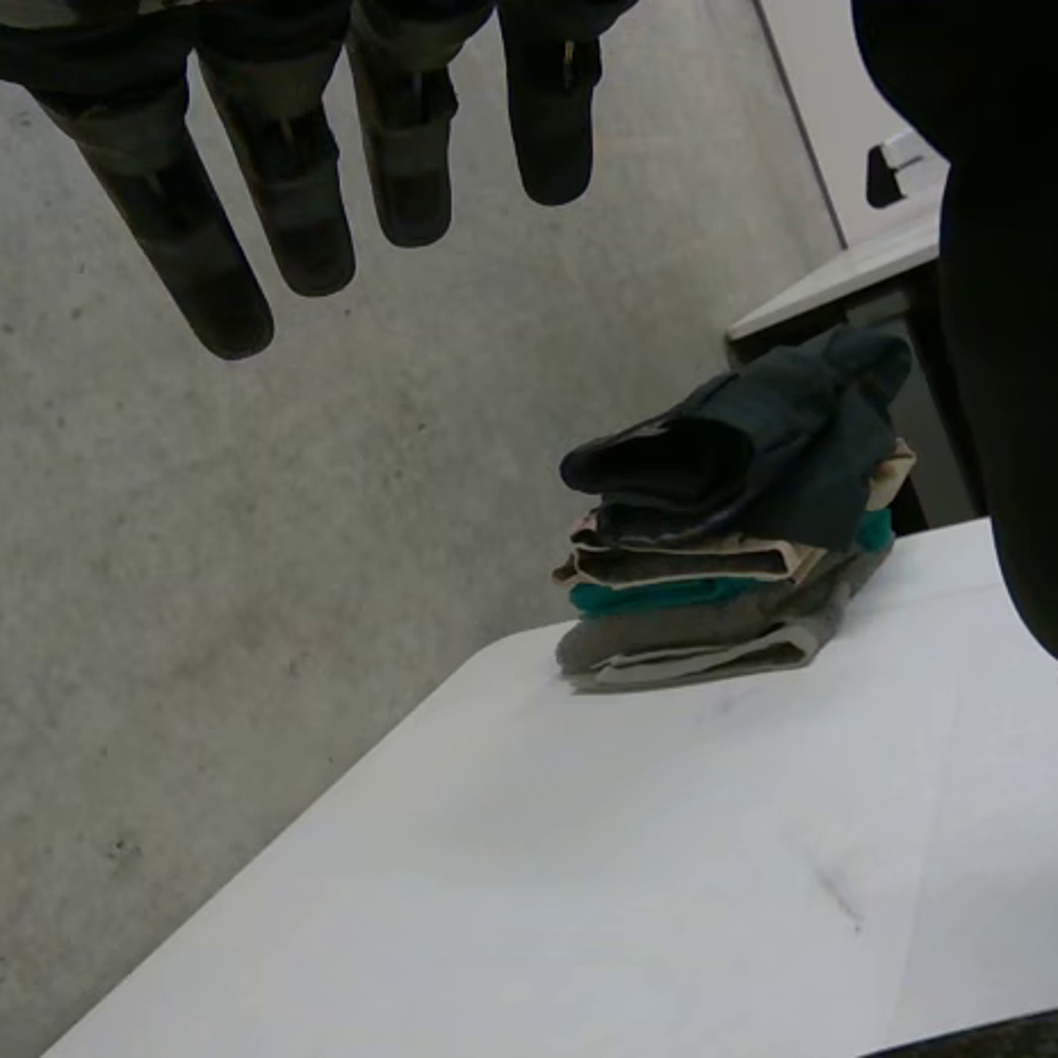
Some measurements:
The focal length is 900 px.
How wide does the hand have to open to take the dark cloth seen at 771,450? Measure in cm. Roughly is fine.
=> around 12 cm
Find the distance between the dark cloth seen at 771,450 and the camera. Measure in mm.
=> around 559 mm
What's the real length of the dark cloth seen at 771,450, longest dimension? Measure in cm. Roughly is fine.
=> around 21 cm
